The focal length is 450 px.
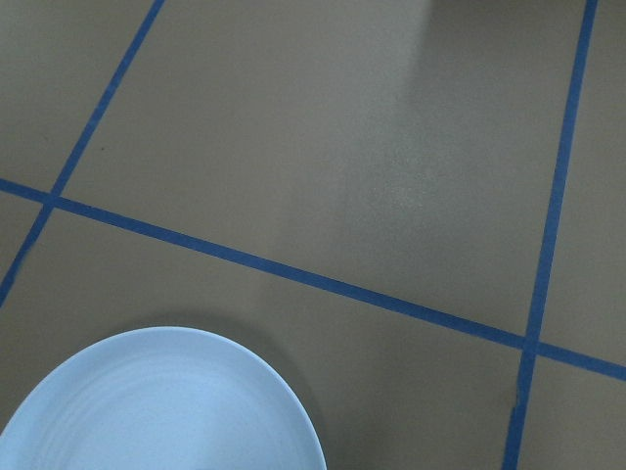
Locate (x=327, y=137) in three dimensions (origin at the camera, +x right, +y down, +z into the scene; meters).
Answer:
(0.011, -0.083, 0.389)

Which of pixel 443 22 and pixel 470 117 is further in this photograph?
pixel 443 22

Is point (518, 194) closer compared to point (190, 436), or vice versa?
point (190, 436)

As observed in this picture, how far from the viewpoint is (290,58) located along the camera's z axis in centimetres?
41.4

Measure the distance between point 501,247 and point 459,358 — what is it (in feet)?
0.307

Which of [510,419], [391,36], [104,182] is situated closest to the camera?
[510,419]

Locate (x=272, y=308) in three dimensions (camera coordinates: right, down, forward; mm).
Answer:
(-32, 58, 347)

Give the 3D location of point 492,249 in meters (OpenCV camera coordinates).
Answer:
(0.140, 0.012, 0.355)

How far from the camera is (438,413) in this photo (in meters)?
0.321

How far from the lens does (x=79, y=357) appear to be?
318 millimetres

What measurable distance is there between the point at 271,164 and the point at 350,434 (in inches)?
8.60

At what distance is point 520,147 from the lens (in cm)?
38.0

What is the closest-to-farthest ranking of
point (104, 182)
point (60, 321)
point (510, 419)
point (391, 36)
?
point (510, 419)
point (60, 321)
point (104, 182)
point (391, 36)

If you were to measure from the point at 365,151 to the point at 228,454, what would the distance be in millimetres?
256

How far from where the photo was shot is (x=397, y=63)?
0.409 meters

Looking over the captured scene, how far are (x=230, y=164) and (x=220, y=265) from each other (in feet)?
0.288

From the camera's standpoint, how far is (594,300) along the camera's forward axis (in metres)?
0.341

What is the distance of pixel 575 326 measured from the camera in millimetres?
336

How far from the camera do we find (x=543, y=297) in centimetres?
34.3

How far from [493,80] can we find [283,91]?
187mm

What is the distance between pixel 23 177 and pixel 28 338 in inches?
5.42

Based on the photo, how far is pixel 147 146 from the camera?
392 millimetres

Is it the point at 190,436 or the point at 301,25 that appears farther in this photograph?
the point at 301,25
